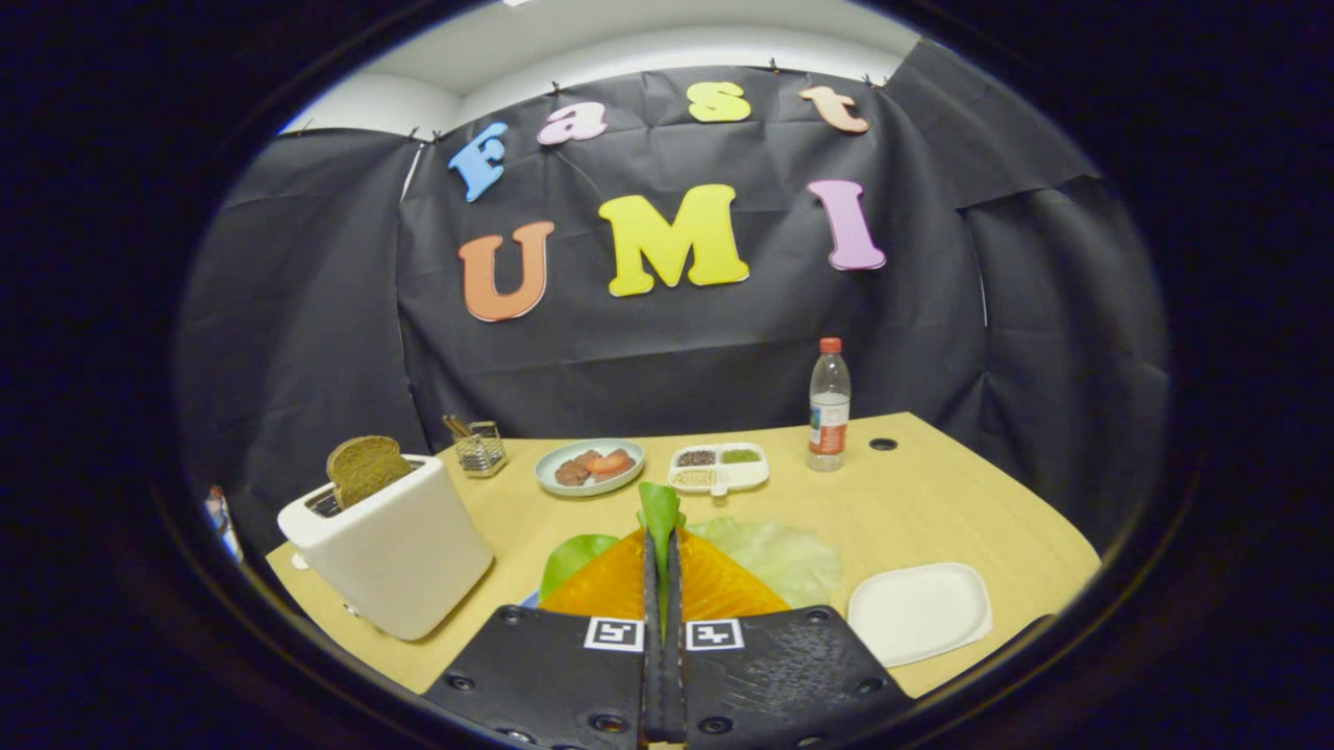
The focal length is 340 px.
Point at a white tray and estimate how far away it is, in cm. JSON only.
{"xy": [734, 475], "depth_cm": 49.2}
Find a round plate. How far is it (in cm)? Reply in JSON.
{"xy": [604, 444], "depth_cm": 66.1}
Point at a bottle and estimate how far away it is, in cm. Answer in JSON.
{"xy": [831, 383], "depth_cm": 45.3}
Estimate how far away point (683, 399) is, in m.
0.827
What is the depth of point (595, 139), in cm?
71.4
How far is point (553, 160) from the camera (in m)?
0.737
